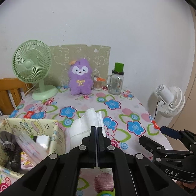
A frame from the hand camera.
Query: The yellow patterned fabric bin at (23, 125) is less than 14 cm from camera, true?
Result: No.
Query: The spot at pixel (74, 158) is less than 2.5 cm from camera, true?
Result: No.
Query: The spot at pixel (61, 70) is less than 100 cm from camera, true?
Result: Yes.
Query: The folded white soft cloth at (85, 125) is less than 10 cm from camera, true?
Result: No.
